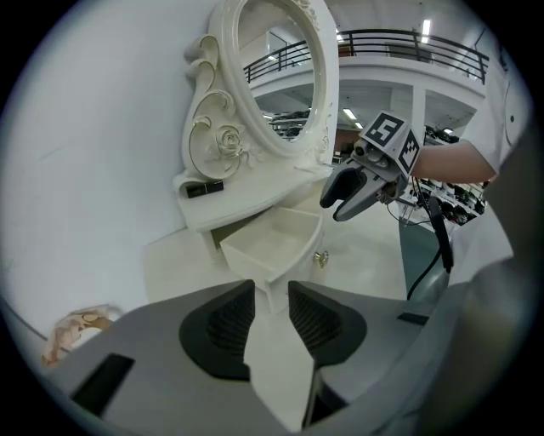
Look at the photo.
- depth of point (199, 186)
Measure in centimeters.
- 21.8 centimeters.
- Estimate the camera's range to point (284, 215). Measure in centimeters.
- 23.6 centimeters.
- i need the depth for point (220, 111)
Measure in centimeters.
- 20.3 centimeters.
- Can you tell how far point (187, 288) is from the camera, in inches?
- 6.5 inches.
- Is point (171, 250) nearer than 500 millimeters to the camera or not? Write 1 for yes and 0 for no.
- 1
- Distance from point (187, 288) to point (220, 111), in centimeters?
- 32.6 centimeters.
